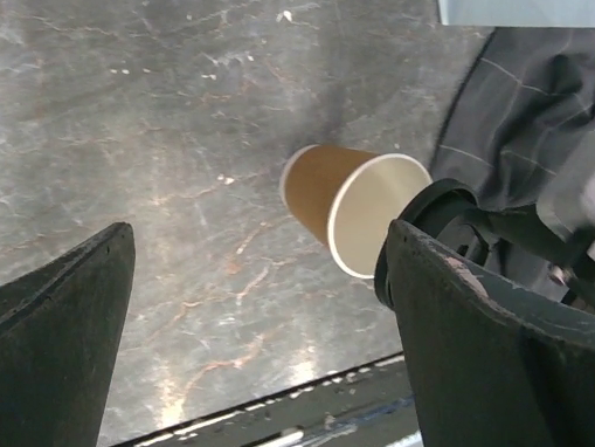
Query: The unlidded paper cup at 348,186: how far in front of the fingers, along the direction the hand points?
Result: About 11.3 cm
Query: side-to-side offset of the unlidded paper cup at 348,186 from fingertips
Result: Right by 5.5 cm
